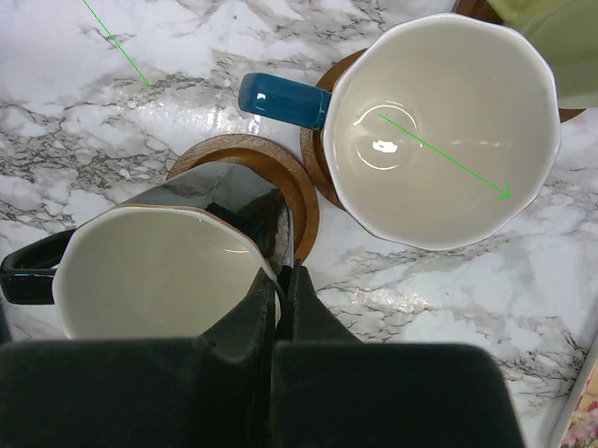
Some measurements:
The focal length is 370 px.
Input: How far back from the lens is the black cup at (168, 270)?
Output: approximately 6.6 inches
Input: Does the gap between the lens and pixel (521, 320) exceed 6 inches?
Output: yes
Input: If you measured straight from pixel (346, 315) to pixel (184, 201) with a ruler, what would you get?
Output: approximately 7.4 inches
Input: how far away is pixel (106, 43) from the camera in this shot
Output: approximately 9.3 inches
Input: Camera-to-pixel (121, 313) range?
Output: approximately 5.8 inches
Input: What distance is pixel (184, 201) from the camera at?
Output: approximately 4.9 inches
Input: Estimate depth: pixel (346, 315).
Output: approximately 11.0 inches
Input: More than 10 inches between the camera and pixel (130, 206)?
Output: no
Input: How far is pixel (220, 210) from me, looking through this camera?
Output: approximately 4.9 inches
